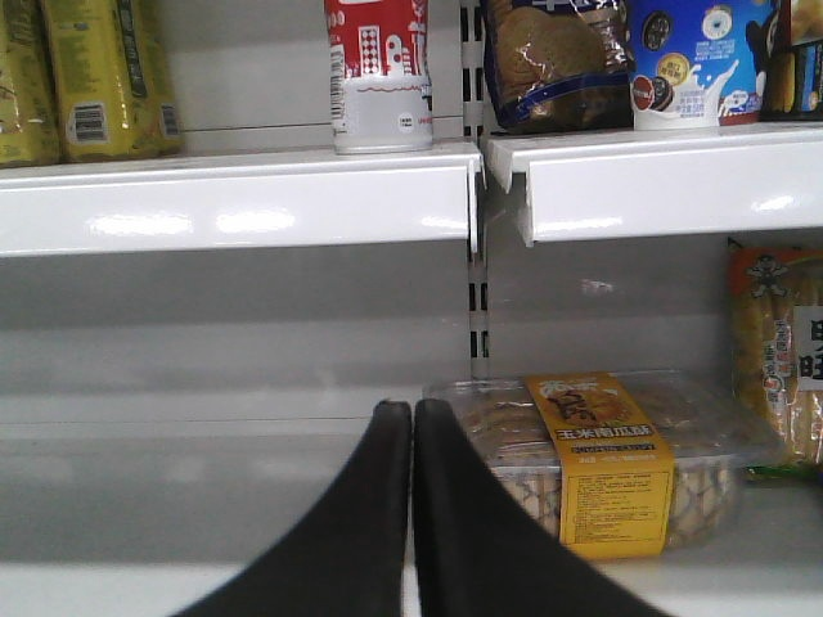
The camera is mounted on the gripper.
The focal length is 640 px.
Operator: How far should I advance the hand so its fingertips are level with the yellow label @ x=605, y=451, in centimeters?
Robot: 25.7
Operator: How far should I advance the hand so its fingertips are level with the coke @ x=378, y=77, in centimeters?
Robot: 22.6
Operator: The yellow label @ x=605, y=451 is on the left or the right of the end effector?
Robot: right
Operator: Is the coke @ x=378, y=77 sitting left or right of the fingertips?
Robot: left
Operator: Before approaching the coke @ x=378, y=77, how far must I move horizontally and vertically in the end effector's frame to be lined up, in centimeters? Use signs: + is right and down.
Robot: [-1.4, -5.5]
